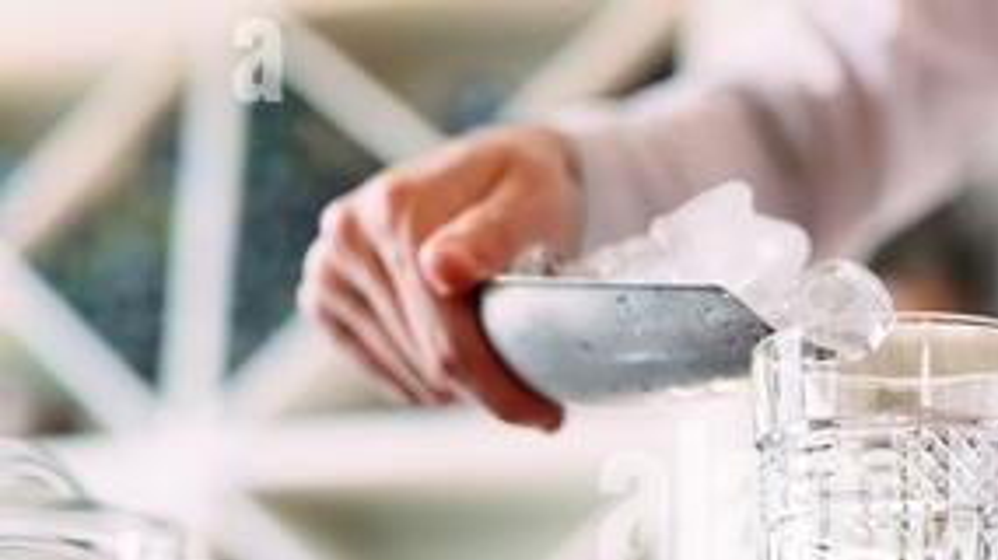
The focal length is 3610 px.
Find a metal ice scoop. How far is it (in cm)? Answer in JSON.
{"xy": [618, 334], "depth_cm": 110.9}
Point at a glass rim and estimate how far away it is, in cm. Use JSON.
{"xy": [922, 320], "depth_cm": 96.9}
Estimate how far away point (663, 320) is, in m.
1.08
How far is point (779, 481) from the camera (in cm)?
99.5
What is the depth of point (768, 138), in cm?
157.3
